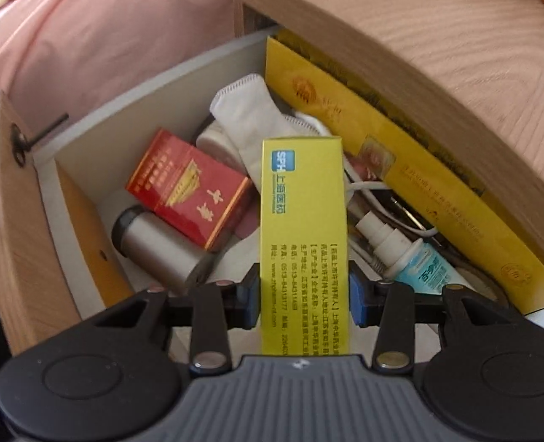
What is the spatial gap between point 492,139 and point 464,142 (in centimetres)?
1.3

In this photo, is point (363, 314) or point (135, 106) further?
point (135, 106)

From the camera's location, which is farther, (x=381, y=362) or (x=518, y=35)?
(x=518, y=35)

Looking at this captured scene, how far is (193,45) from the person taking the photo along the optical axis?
0.993 feet

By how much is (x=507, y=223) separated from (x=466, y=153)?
74 mm

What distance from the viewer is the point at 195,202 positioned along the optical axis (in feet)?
0.674

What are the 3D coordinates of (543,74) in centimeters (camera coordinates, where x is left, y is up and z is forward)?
(-14.9, 7.8, 10.9)

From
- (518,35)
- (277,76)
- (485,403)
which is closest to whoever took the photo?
(485,403)

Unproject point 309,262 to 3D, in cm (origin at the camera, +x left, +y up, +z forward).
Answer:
(-1.5, -1.7, 12.7)

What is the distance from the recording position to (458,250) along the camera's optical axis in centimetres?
18.5

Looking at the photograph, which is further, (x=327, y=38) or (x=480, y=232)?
(x=480, y=232)

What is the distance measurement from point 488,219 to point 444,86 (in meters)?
0.096

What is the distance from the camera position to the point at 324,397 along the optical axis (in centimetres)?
4.8

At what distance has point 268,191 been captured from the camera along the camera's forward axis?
13.5 cm

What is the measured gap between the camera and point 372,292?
10.0 centimetres

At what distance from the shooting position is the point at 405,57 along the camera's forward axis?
10.4 cm

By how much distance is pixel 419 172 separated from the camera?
0.173 meters

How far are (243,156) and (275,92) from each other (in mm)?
64

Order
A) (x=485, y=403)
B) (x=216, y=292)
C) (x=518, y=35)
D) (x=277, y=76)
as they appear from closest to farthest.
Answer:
(x=485, y=403)
(x=216, y=292)
(x=518, y=35)
(x=277, y=76)

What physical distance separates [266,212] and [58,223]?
0.124 m

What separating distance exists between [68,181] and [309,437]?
0.217 metres

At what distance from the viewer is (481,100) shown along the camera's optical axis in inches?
3.73

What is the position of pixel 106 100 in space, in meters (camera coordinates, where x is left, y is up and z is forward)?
(0.171, 0.117, 0.270)
